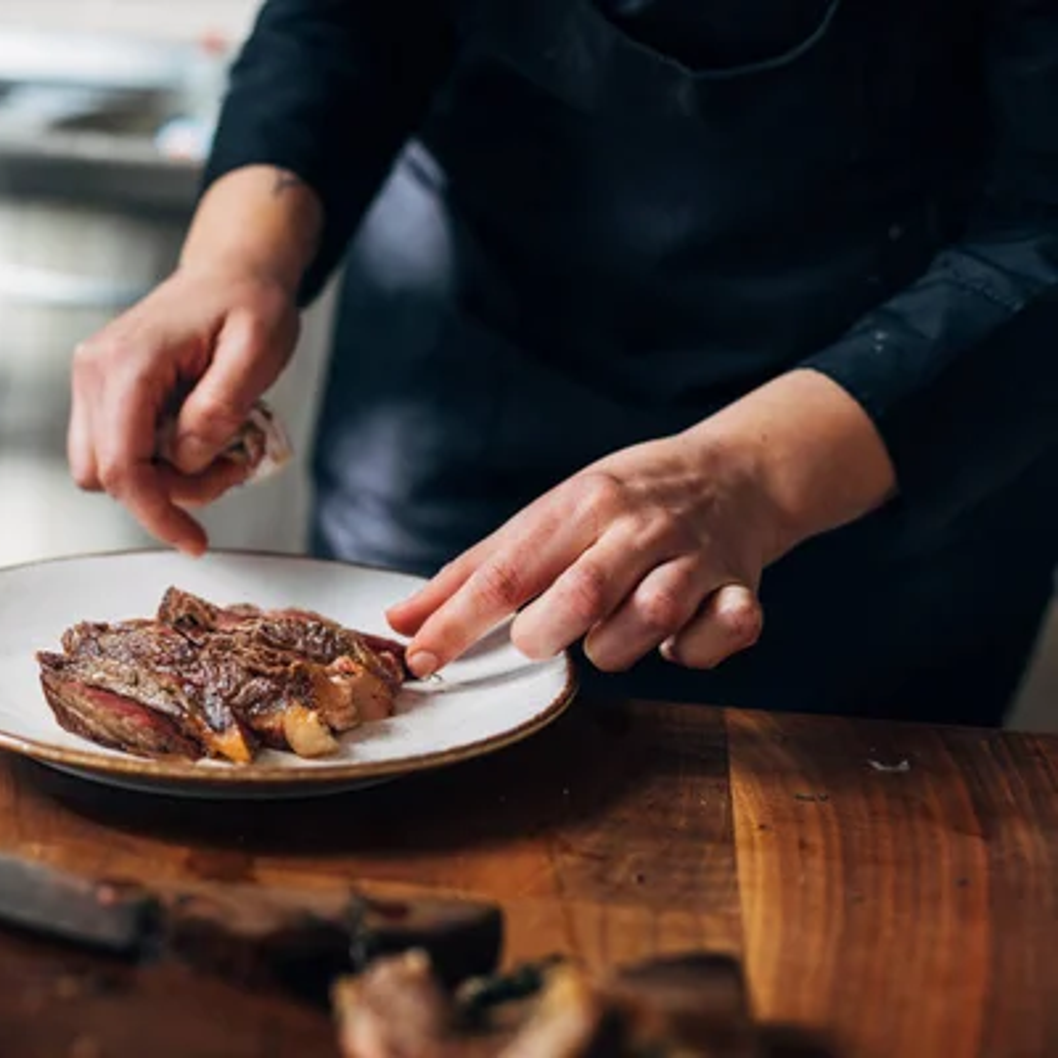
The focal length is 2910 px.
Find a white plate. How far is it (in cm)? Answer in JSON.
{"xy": [59, 593], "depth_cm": 126.0}
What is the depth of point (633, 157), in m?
1.45
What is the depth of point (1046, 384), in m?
1.34
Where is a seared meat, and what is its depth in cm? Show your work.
Location: (218, 681)
Edge pixels: (40, 681), (403, 678)
Apparent size = √((403 − 40)² + (681 − 678)²) = 363 px
Physical size ≈ 14.1 cm
Depth = focal length × physical size ÷ apparent size = 2910 × 14.1 ÷ 363 = 113.0 cm
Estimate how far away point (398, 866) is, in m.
1.05
